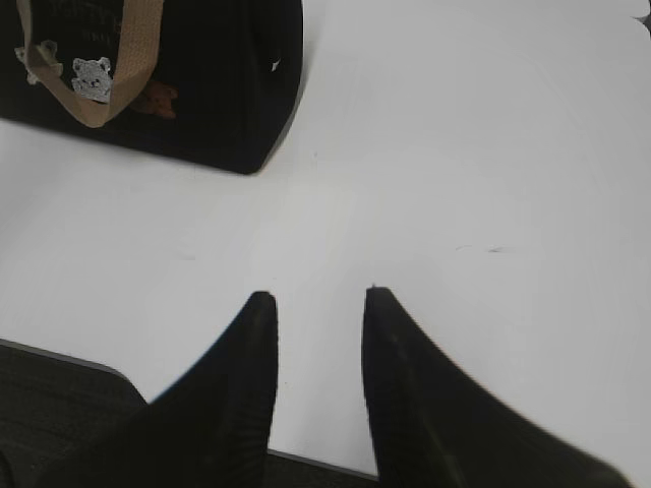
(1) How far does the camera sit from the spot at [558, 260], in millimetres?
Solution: 403
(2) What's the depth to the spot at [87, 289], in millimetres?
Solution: 370
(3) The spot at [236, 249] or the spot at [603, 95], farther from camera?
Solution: spot at [603, 95]
